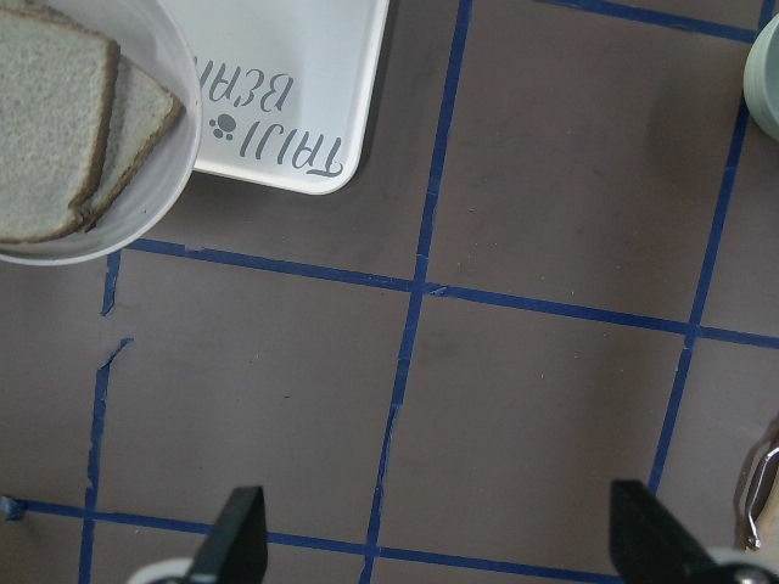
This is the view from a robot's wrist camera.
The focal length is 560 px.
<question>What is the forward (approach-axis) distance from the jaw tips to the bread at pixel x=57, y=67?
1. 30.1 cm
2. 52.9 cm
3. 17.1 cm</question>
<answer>3.</answer>
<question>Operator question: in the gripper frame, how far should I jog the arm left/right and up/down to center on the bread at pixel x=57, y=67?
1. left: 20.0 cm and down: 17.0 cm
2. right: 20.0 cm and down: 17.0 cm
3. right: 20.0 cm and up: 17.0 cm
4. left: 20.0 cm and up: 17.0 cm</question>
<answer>4.</answer>
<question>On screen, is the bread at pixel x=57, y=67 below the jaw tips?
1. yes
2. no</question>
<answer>2.</answer>
